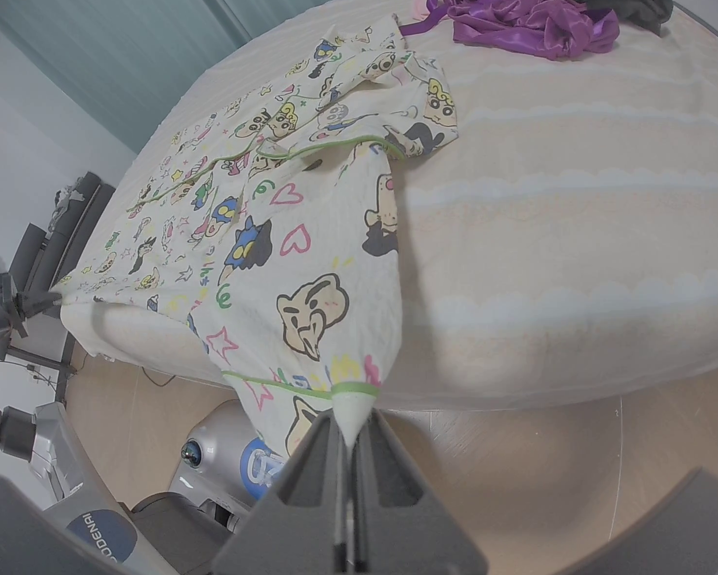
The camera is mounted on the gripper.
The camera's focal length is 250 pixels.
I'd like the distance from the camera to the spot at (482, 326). About 125 millimeters
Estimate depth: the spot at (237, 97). About 422 millimeters
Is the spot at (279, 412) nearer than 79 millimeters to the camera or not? No
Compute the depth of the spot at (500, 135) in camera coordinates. About 155 millimeters
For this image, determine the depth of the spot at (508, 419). About 419 millimeters
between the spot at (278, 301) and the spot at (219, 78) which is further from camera The spot at (219, 78)
